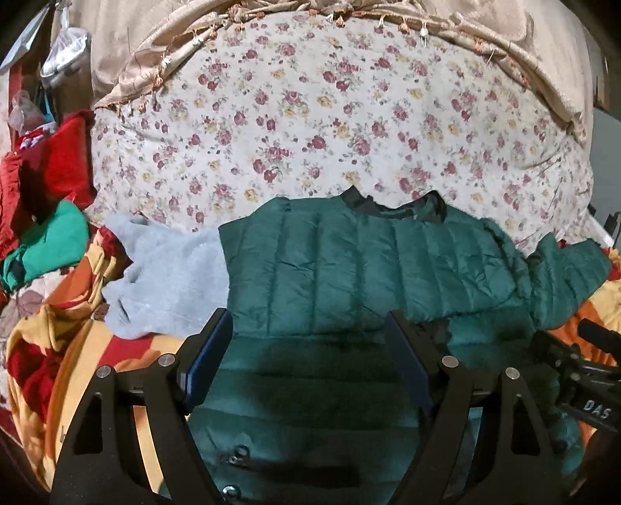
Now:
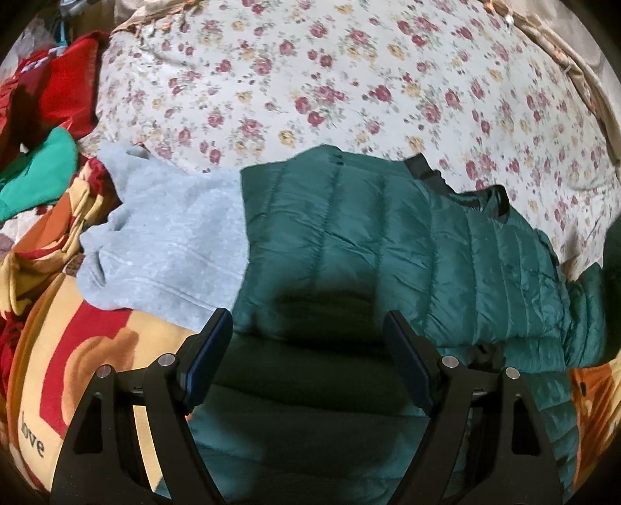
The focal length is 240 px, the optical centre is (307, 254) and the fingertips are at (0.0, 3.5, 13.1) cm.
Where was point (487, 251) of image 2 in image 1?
[411, 250]
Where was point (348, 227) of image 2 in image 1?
[292, 255]
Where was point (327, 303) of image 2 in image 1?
[283, 308]
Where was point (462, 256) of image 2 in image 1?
[385, 258]
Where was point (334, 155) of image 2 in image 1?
[283, 205]
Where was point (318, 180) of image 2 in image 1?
[270, 226]
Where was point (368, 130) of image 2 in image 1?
[311, 176]
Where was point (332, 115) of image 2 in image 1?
[281, 170]
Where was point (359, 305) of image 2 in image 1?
[304, 306]
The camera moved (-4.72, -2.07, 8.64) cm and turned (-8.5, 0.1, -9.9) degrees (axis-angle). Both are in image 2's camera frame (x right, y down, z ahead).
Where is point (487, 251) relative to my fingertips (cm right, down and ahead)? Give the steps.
Same point in image 1: (411, 250)
Lens distortion: too large to triangulate
Estimated depth: about 19.5 cm
Right of the camera: about 18.4 cm
Down from the camera: about -0.3 cm
From the fingertips = (right, down, depth) - fingertips = (18.4, -0.3, 19.5) - (0.0, 3.5, 13.1) = (18.4, -3.8, 6.4) cm
Between the fingers? no
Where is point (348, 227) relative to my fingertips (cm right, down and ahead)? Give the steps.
Same point in image 1: (292, 255)
Lens distortion: small
With the camera's turn undone = (292, 255) rotated by (8.5, -0.1, 9.9) degrees = (295, 217)
Shift in x = 295 - 348 = -53 px
Pixels from centre = 295 - 307 = -12 px
Depth = (focal length * move right - pixels from centre * move ahead) / shift = (240 * (-4.72) - (-12) * 8.64) / (-53) = (-1132.8 - (-103.68)) / (-53) = -1029.12 / (-53) = 19.4 cm
Right of the camera = (x - centre x) * depth / focal length = (348 - 307) * 19.4 / 240 = 3.3 cm
Down from the camera = (y - centre y) * depth / focal length = (227 - 254) * 19.4 / 240 = -2.2 cm
From the fingertips = (right, down, depth) - fingertips = (3.3, -2.2, 19.4) - (0.0, 3.5, 13.1) = (3.3, -5.7, 6.3) cm
Between the fingers? no
